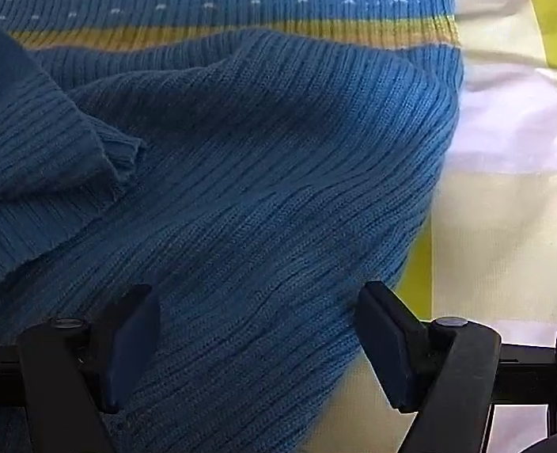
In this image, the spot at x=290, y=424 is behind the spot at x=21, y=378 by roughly 0.07 metres.
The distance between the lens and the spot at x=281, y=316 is 0.17 metres.
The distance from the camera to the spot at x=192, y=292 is 0.17 metres.
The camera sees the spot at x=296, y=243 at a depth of 0.18 metres.
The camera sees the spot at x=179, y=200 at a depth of 0.19 metres.
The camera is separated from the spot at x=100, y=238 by 0.18 metres.
